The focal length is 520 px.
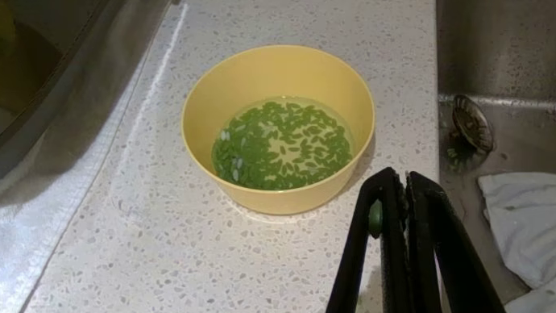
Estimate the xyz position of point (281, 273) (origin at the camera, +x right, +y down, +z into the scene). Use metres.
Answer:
(0.002, 0.067, 0.292)

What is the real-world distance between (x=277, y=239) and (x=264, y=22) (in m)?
0.185

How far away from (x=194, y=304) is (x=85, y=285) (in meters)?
0.064

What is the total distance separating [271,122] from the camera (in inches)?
13.43

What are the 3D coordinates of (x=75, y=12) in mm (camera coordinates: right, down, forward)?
(-108, -77, 310)

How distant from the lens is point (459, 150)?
50.7cm

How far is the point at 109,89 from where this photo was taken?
390mm

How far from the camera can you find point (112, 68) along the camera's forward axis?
40.2 cm

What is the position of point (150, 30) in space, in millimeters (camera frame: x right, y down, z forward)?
(-94, -94, 422)

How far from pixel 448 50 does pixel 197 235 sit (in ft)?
1.084

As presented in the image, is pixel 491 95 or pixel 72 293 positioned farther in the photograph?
pixel 491 95

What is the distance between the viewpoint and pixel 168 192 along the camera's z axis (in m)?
0.335

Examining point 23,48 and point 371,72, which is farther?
point 371,72

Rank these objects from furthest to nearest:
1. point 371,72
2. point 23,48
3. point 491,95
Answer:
1. point 491,95
2. point 371,72
3. point 23,48

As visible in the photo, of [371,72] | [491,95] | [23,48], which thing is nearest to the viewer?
[23,48]

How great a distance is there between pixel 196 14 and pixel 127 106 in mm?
96

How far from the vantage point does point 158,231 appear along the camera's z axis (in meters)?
0.319

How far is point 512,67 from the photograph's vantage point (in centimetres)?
51.0

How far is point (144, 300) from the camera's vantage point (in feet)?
0.962

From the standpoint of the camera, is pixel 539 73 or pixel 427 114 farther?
pixel 539 73

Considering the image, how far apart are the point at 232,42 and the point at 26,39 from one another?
0.160m

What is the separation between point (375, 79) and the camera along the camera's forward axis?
1.224ft

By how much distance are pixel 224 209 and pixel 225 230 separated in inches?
0.58
